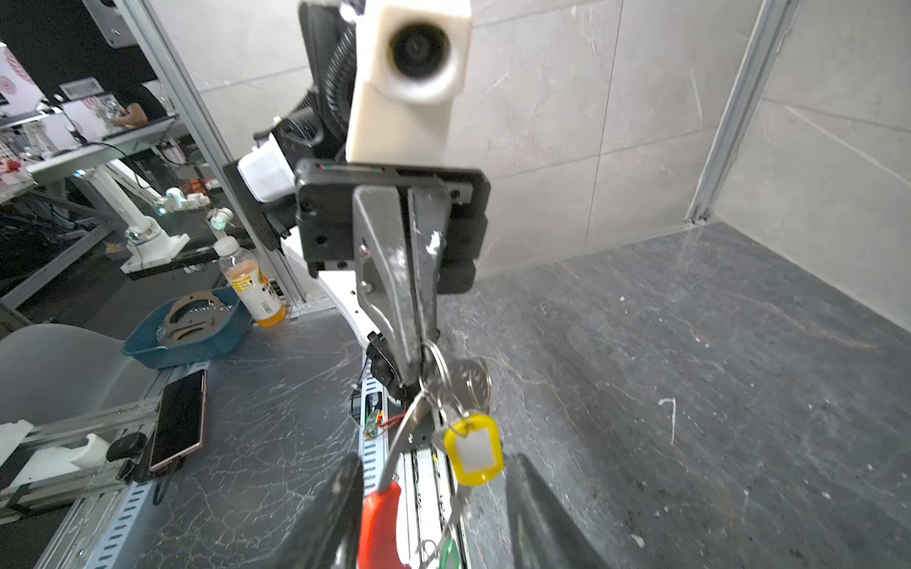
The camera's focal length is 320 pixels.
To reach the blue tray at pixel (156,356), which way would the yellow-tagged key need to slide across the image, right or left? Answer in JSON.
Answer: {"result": "left"}
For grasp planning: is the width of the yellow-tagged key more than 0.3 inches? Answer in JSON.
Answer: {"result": true}
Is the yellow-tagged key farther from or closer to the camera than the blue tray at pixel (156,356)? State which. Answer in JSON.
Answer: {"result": "closer"}
